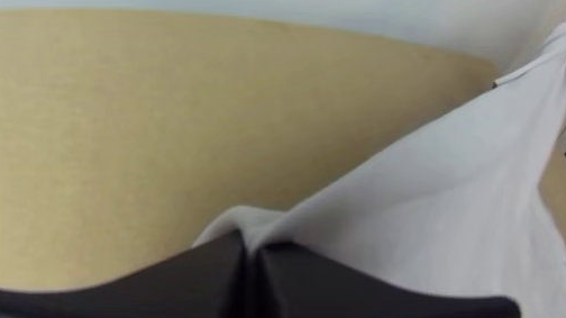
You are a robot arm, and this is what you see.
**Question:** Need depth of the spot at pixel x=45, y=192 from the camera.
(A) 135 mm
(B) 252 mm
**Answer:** (B) 252 mm

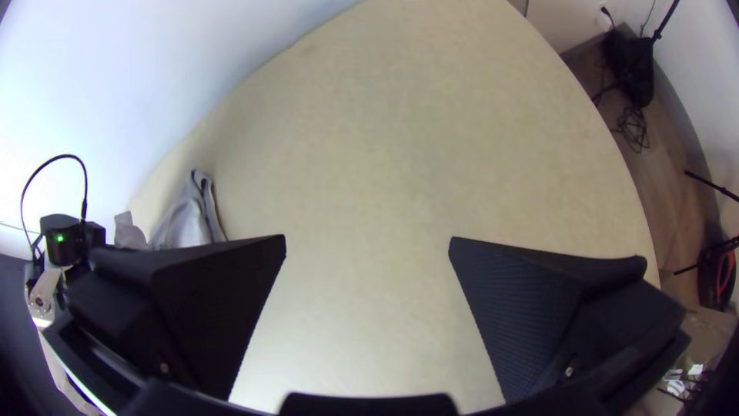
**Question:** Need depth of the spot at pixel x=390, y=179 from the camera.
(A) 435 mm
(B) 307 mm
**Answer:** (B) 307 mm

